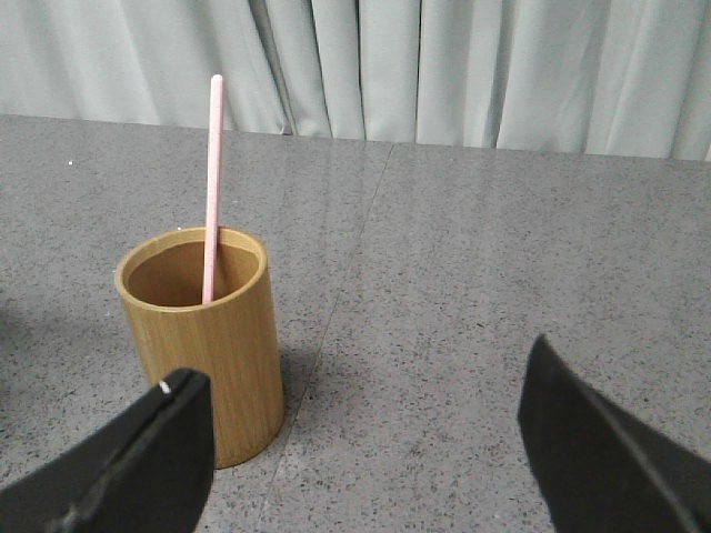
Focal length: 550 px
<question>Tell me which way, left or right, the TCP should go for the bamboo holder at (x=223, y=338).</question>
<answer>Pretty sure it's left.</answer>
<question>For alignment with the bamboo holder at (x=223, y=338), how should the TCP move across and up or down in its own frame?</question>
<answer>It's 7.2 cm left and 7.3 cm down.</answer>
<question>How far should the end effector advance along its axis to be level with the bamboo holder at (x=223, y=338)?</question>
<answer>Still 15.8 cm.</answer>
